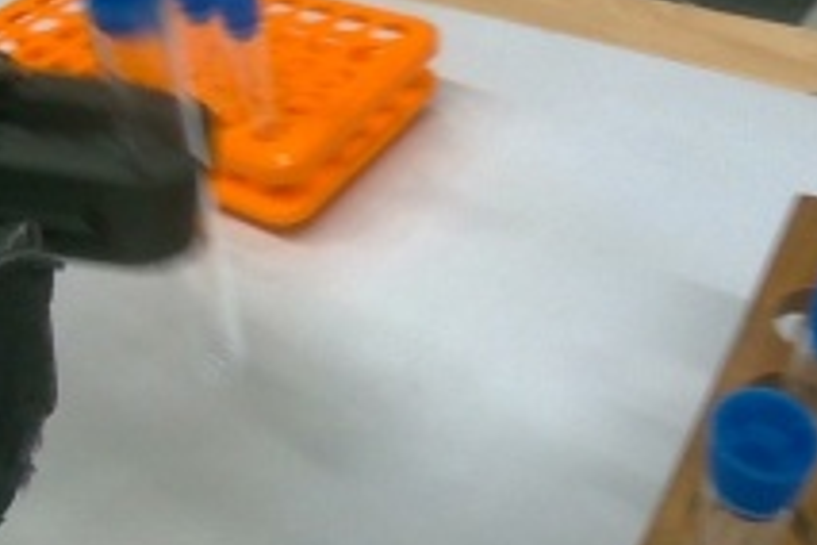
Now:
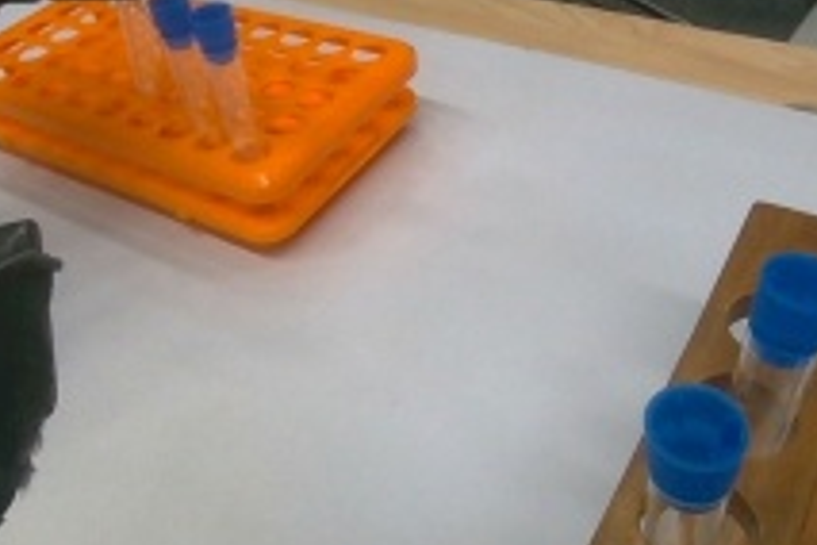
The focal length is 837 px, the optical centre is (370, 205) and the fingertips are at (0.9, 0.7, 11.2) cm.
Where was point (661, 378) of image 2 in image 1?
[703, 375]
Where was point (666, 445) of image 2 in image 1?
[732, 452]
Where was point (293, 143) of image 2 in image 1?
[313, 123]
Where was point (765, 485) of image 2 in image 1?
out of view
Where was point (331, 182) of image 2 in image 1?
[351, 162]
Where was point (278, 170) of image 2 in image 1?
[297, 150]
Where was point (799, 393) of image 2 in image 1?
out of view
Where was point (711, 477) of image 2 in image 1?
[778, 487]
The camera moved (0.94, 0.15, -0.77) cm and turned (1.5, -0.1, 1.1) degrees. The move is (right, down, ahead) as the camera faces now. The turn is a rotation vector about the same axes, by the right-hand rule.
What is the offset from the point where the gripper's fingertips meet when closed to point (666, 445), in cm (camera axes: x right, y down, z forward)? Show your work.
In image 1: (732, 452)
Lens distortion: small
Without the rotation = (732, 452) rotated by (-1.5, 0.1, -1.1) degrees = (742, 469)
Parallax in x = 742 − 666 = 76 px
Pixels from centre = 742 − 370 = 372 px
Depth = (focal length × move right − pixels from centre × move ahead) ÷ parallax = (837 × 0.94 − 372 × (-0.77)) ÷ 76 = (786.78 − (-286.44)) ÷ 76 = 1073.22 ÷ 76 = 14.1 cm
Right of the camera = (x − centre x) × depth ÷ focal length = (666 − 370) × 14.1 ÷ 837 = 5.0 cm
Down from the camera = (y − centre y) × depth ÷ focal length = (445 − 205) × 14.1 ÷ 837 = 4.0 cm
From the fingertips = (right, down, depth) − fingertips = (5.0, 4.0, 14.1) − (0.9, 0.7, 11.2) = (4.1, 3.3, 2.9) cm
Between the fingers? no
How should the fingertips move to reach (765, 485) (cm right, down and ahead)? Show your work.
In image 1: out of view, so can't triangulate
Estimated depth ≈ 17.0 cm
Right of the camera = (x − centre x) × depth ÷ focal length = (765 − 370) × 17.0 ÷ 837 = 8.0 cm
Down from the camera = (y − centre y) × depth ÷ focal length = (485 − 205) × 17.0 ÷ 837 = 5.7 cm
From the fingertips = (right, down, depth) − fingertips = (8.0, 5.7, 17.0) − (0.9, 0.7, 11.2) = (7.1, 5.0, 5.8) cm
Between the fingers? no
